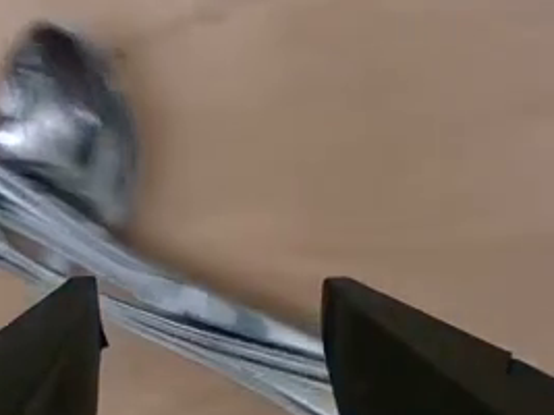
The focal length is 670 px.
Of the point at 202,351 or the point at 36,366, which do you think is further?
the point at 202,351

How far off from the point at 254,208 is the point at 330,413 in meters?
0.057

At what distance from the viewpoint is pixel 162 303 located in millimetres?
171

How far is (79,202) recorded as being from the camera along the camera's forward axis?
161 millimetres

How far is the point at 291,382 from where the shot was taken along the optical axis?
0.580ft

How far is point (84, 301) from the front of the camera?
9.2cm

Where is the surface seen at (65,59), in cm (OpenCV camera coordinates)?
(-5.0, -3.5, 15.2)

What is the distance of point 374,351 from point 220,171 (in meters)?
0.085

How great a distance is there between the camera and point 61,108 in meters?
0.151

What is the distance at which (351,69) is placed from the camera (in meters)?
0.160

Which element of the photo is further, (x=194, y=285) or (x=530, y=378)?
(x=194, y=285)

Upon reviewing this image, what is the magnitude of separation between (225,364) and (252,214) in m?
0.041

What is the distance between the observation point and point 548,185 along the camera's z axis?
6.49 inches

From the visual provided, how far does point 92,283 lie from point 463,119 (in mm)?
97

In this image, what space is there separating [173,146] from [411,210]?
0.059 meters

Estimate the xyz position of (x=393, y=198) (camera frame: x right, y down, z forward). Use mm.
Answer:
(26, -2, 167)

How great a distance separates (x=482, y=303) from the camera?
0.172 meters

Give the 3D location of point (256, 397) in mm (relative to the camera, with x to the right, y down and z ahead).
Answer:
(-6, 50, 180)

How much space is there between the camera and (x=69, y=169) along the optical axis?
0.156 meters

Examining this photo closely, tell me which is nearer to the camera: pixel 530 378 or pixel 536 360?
pixel 530 378

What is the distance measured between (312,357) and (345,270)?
2.4 cm
